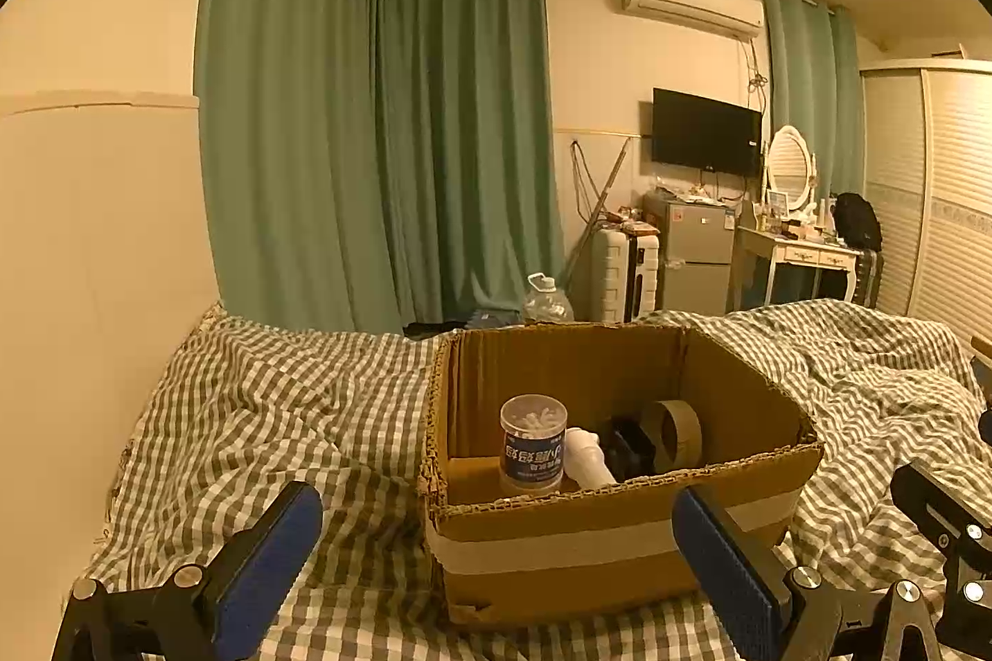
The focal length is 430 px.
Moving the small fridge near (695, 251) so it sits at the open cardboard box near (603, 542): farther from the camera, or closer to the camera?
Closer.
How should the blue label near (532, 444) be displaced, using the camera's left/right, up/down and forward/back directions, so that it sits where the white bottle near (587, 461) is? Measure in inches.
2.3 inches right, 1.0 inches down, 1.7 inches forward.
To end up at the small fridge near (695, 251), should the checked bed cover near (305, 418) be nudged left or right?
Right.
